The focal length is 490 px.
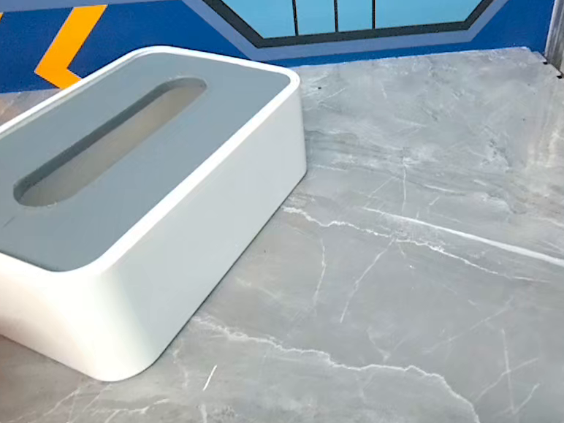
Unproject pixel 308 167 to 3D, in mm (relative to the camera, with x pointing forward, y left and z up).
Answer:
(337, -20, 28)

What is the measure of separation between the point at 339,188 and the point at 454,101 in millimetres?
143

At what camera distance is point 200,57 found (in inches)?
13.20

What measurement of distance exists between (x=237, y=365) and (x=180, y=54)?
0.20 meters

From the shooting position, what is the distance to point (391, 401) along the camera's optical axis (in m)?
0.20

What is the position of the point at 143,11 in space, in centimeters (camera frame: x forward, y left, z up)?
(46.2, 11.7, 16.3)

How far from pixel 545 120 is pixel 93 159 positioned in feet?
1.01

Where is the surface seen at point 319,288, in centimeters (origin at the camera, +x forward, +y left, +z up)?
(25.5, -2.1, -3.7)

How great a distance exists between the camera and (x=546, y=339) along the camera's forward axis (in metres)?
0.21

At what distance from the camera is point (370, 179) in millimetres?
320

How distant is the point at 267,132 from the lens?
0.28 metres

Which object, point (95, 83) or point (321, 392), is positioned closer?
point (321, 392)

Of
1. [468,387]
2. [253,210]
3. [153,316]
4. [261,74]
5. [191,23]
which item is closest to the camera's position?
[468,387]

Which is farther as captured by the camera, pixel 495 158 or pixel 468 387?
pixel 495 158

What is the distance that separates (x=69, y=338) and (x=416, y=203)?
195mm

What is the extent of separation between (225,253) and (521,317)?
6.02 inches

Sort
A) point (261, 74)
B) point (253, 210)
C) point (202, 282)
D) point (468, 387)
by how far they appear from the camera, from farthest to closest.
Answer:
1. point (261, 74)
2. point (253, 210)
3. point (202, 282)
4. point (468, 387)

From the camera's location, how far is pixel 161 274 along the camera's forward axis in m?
0.23

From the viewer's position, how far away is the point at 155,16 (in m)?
0.47

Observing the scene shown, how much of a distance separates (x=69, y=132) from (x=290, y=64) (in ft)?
0.85

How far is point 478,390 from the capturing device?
200 millimetres

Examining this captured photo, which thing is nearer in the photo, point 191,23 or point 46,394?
point 46,394

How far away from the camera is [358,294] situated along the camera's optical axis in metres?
0.25
